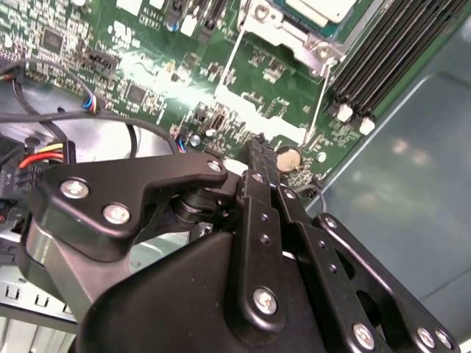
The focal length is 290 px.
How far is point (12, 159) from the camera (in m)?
0.161
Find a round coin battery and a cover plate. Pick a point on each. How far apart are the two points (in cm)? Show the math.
Round coin battery: at (289, 159), depth ≈ 22.8 cm
Cover plate: at (283, 32), depth ≈ 17.6 cm
Offset across the image ≈ 7.5 cm
Depth offset = 22.8 - 17.6 = 5.2 cm
Straight-line distance = √(offset across the image² + depth offset²) = √(7.5² + 5.2²) = 9.1 cm
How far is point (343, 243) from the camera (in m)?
0.111
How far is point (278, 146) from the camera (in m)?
0.228
